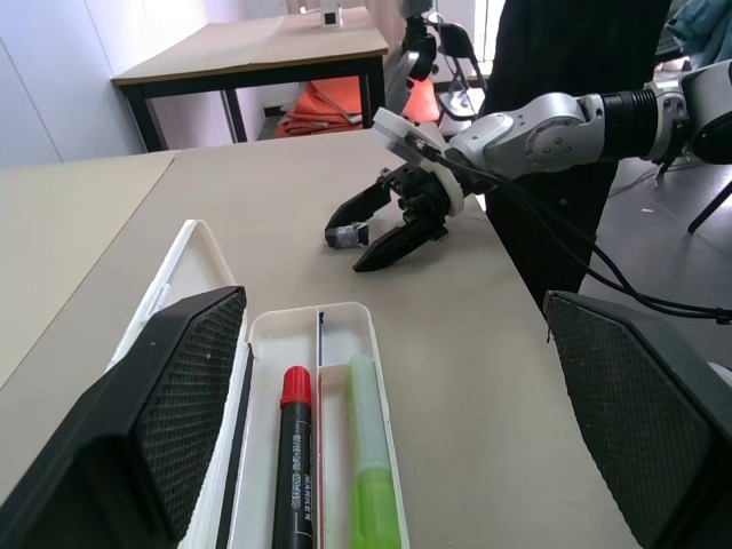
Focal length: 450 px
The distance from the camera to pixel x=248, y=480 is 0.243 metres.
From the look of it, pixel x=643, y=371 is 0.067 metres from the camera.
Looking at pixel x=273, y=514 and pixel x=96, y=248, the one further back is pixel x=96, y=248.
Comparing pixel x=148, y=358 with pixel x=335, y=307, the nearer to the camera is pixel x=148, y=358.
The distance between the lens and pixel x=615, y=313 is 0.077 metres.
The distance from pixel x=148, y=358 to pixel x=643, y=371 is 0.073 metres.
The direct distance between pixel x=248, y=480 and pixel x=273, y=514 works out to 0.024 metres.
